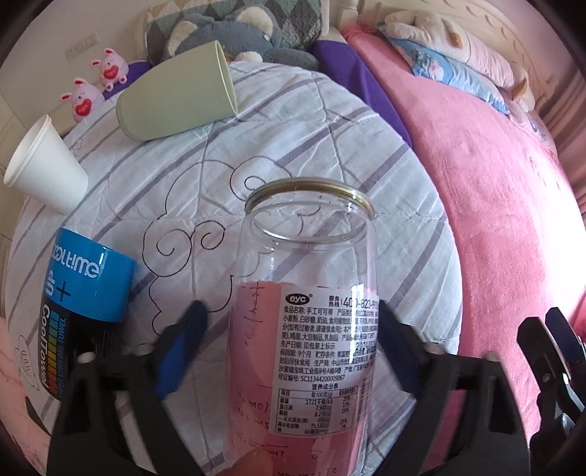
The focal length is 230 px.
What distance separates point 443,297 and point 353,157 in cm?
13.3

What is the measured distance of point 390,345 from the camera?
0.083 metres

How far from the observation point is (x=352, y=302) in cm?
7.3

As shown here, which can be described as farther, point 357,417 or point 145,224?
point 145,224

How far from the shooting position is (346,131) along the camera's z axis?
7.21 inches

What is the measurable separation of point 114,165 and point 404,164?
280mm

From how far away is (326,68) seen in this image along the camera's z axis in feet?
1.585

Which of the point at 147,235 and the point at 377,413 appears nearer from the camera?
the point at 377,413

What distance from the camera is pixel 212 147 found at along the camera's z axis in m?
0.174

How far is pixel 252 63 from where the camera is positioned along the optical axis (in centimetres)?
22.7

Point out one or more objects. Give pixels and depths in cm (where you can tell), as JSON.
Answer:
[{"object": "striped quilt", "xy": [330, 139], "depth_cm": 17.9}, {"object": "clear jar", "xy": [304, 311]}]

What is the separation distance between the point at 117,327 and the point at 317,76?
31.5cm

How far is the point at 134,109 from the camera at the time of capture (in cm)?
13.4

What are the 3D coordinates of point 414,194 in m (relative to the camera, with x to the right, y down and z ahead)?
(0.105, -0.039, 0.165)

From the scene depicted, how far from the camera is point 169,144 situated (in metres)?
0.175

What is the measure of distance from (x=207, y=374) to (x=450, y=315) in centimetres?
17.8

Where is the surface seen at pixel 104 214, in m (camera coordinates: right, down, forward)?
(-0.163, -0.024, 0.151)

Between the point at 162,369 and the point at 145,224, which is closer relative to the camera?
the point at 162,369
